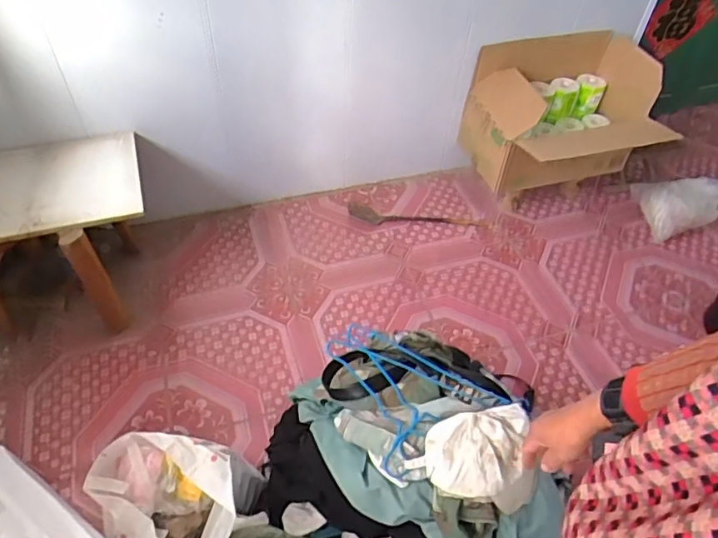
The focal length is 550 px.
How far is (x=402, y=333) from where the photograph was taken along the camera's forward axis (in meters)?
1.587

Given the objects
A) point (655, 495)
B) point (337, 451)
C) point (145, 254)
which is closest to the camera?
point (655, 495)

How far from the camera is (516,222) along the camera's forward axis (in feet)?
6.497

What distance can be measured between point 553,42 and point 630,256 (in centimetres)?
78.7

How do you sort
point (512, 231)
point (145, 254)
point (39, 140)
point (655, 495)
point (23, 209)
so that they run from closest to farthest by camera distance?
point (655, 495) → point (23, 209) → point (39, 140) → point (145, 254) → point (512, 231)

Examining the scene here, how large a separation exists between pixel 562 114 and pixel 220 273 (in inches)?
52.33

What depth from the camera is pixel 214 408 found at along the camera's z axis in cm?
144.0

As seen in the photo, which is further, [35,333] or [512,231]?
[512,231]

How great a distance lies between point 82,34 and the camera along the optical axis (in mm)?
1402

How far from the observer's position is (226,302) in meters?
1.676

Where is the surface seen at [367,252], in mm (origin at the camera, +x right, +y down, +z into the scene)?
(29, -55, 1831)

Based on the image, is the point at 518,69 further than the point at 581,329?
Yes

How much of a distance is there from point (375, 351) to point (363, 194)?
40.11 inches

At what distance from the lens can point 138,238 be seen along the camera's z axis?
1798 mm

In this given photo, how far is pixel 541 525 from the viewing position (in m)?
1.008

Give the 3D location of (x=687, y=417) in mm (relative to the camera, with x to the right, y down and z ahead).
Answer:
(158, 71, 262)

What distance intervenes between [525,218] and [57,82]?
1.552m

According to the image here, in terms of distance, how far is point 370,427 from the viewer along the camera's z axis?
1041mm

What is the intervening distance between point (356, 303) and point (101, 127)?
934 mm

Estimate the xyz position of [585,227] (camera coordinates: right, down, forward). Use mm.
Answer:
(813, -148, 1960)

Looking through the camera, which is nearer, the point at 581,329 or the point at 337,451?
the point at 337,451

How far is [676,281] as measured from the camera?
1810 mm

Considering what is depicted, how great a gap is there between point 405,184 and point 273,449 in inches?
46.75
